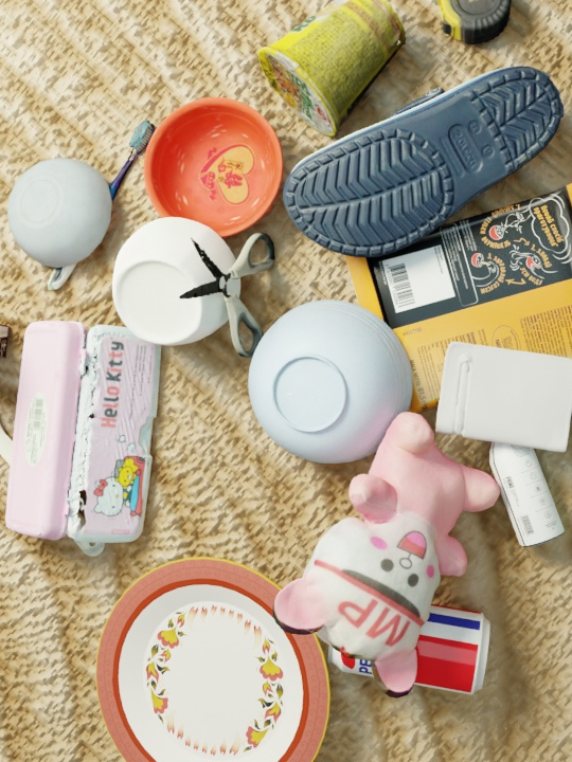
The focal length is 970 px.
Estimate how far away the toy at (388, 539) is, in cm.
80.3
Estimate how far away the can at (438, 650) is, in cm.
84.7
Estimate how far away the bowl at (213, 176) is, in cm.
90.0
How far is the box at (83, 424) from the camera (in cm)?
91.0
